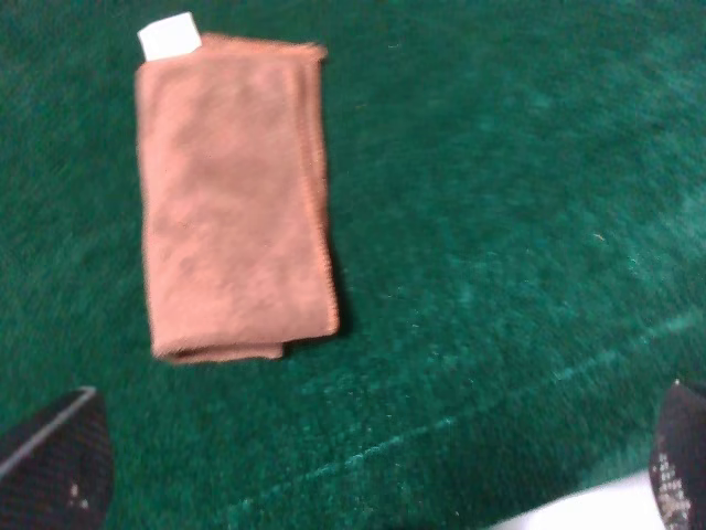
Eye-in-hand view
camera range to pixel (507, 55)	396 millimeters
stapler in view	no
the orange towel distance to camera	354 millimeters
